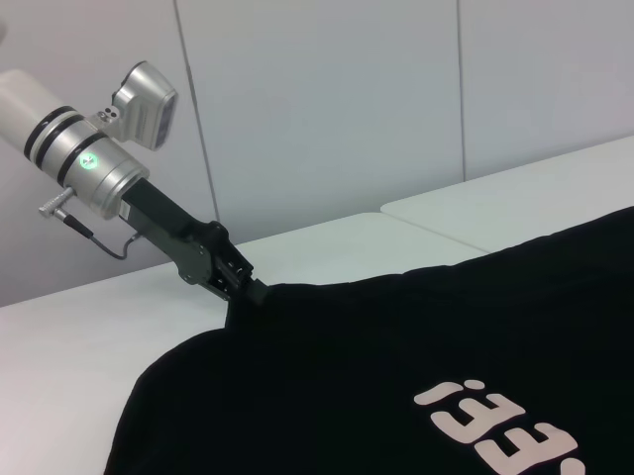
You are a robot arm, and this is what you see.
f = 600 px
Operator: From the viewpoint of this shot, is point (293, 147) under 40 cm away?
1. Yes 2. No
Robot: 2
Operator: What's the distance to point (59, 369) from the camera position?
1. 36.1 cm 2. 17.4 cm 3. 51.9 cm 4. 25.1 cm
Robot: 3
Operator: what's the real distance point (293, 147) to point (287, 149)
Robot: 0.9 cm.
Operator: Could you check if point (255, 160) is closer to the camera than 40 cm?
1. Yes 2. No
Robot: 2
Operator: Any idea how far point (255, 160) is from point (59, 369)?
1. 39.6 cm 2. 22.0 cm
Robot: 1
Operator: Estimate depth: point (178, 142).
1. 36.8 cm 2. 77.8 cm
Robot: 2
